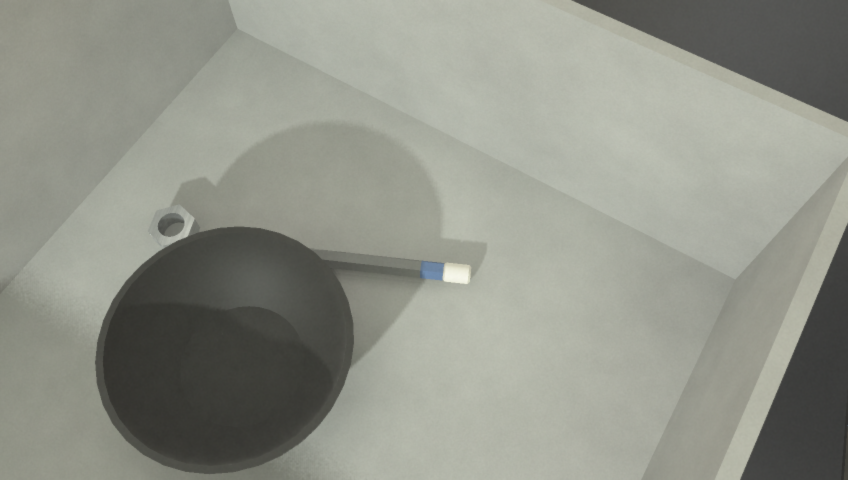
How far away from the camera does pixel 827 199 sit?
0.858 ft

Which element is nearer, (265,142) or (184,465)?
(184,465)

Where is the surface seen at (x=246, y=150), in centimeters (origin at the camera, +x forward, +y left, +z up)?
(39.6, 9.0, 4.5)

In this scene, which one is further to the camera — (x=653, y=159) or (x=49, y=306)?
(x=49, y=306)

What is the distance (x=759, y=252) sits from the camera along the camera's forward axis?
33.7 cm

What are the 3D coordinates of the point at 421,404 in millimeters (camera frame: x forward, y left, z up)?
(340, 1, -71)

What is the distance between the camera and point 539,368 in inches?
13.64

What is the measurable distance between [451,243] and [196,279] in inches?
4.64

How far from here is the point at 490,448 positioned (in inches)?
13.06

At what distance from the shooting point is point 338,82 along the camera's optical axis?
1.358 ft

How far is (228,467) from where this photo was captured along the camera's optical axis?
11.57 inches

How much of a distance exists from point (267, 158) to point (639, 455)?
0.734 ft

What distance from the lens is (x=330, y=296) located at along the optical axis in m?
0.334

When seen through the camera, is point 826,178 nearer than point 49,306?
Yes

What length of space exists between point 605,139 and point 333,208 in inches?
5.25

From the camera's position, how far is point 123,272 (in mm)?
368

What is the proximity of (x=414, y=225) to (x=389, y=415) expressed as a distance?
9.2 cm
